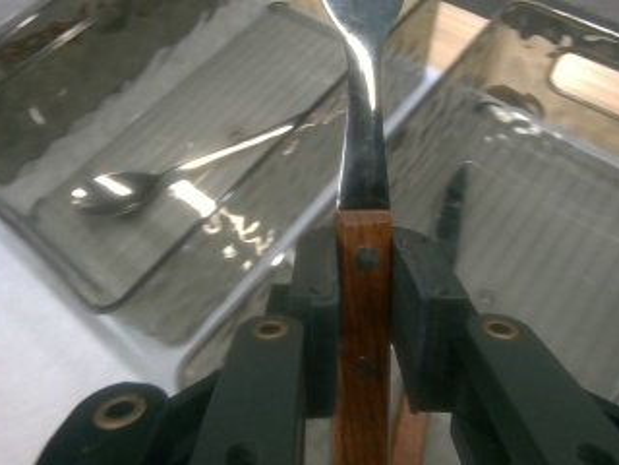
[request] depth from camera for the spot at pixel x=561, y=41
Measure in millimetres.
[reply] It's 233 mm away.
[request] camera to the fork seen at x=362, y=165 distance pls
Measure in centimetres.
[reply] I'd estimate 9 cm.
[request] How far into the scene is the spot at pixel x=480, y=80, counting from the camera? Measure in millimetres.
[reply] It's about 267 mm away.
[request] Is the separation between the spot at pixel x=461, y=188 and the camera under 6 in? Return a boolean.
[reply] false
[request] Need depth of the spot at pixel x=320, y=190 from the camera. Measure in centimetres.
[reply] Approximately 27 cm.
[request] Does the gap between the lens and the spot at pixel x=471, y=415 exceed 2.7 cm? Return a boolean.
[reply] true
